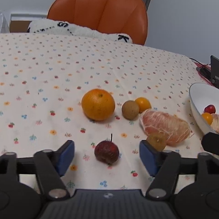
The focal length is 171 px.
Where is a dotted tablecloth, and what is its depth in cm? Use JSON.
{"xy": [18, 78], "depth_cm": 24.8}
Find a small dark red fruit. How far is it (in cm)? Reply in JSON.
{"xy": [106, 151], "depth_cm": 16.7}
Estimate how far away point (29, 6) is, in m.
1.290
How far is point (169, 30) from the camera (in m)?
1.360
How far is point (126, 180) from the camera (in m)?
0.167
